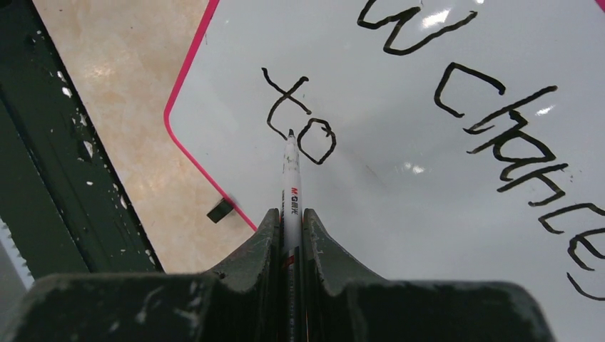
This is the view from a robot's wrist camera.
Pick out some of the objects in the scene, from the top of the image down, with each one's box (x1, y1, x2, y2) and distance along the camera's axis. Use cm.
- white board: [166, 0, 605, 341], 16.4 cm
- dark green wooden plank: [0, 0, 161, 272], 30.8 cm
- small black block: [207, 198, 233, 223], 29.2 cm

